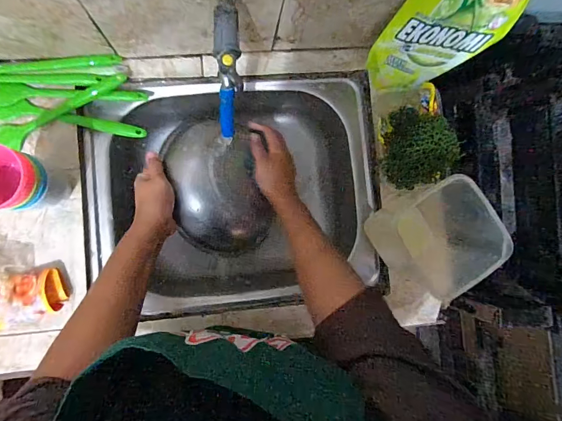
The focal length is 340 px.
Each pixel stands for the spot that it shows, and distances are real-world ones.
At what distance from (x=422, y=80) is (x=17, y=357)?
2.560 ft

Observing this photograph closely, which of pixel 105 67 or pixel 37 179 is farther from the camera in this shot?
pixel 105 67

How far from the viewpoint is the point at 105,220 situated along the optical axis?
1.857 ft

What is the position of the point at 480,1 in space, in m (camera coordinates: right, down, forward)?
(0.252, -0.266, 0.443)

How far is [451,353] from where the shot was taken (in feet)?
2.01

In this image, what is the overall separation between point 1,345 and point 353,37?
2.391ft

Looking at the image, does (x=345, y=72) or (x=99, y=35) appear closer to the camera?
(x=99, y=35)

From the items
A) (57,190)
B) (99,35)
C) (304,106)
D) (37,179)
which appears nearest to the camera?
(37,179)

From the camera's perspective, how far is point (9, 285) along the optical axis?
1.617ft

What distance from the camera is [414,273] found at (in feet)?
1.99

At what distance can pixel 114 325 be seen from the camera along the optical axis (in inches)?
16.07

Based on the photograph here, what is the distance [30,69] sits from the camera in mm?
515

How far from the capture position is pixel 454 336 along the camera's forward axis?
0.62 metres

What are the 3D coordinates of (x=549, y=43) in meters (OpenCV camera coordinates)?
(0.500, -0.314, 0.664)

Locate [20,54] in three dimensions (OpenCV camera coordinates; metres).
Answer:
(-0.409, -0.244, 0.508)

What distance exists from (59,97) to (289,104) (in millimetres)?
409

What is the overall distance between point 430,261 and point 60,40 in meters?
0.68

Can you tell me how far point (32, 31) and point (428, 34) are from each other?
55.4 cm

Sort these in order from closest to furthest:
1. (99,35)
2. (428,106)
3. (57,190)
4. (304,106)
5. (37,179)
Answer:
(37,179)
(99,35)
(57,190)
(428,106)
(304,106)

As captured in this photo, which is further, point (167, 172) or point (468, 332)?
point (468, 332)

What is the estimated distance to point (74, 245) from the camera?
53.0 centimetres

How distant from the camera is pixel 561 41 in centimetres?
65.0

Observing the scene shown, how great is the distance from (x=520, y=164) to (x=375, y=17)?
47.2cm
